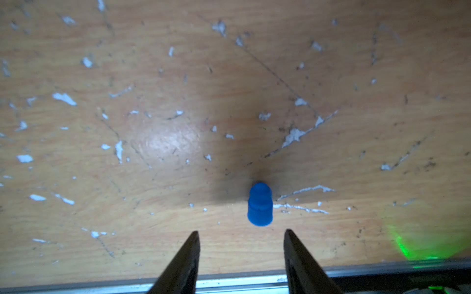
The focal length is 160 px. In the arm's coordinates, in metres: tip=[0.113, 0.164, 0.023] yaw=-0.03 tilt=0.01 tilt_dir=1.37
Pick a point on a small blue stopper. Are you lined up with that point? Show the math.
Small blue stopper: pixel (260, 201)
Where the gripper would land: (239, 213)
Gap right in the picture ≈ 0.012 m
Gap up in the picture ≈ 0.019 m
Picture right, in the arm's axes = (cos(yaw), sin(yaw)) = (cos(-0.03), sin(-0.03)) = (1.000, -0.030)
Picture up, in the arm's axes = (-sin(yaw), cos(yaw)) = (0.030, 1.000)
Move = gap right × picture right + gap up × picture up = 0.012 × (1.000, -0.030) + 0.019 × (0.030, 1.000) = (0.013, 0.019) m
Goal = tip + move = (0.113, 0.164) + (0.013, 0.019) = (0.126, 0.183) m
Length of the move = √(0.013² + 0.019²) = 0.023 m
Lined up (within 0.02 m)? 0.023 ≥ 0.02, so no
